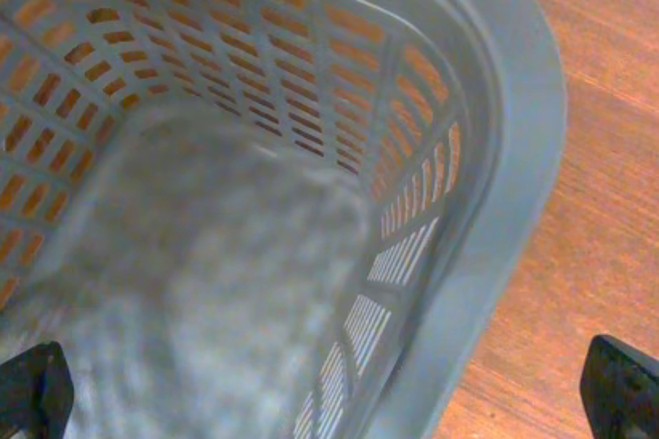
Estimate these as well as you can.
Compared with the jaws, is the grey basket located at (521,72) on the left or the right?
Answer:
Right
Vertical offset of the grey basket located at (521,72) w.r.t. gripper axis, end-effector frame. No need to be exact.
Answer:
0.04 m up
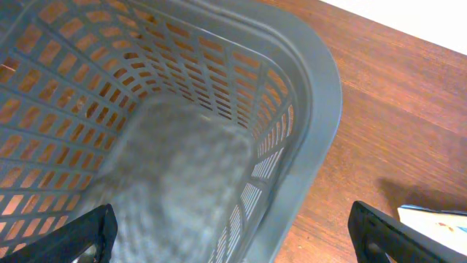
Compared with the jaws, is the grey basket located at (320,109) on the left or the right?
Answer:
Right
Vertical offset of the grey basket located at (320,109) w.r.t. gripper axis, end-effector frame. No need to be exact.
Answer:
0.02 m up
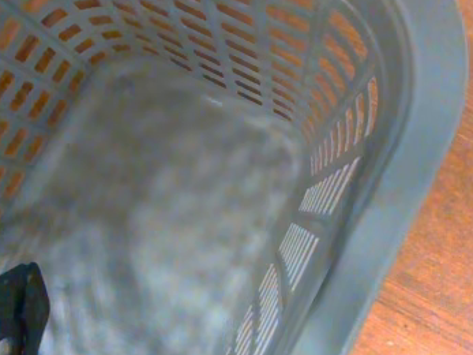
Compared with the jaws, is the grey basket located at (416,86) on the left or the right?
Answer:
Right
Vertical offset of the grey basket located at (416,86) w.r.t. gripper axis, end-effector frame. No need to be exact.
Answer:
0.02 m up
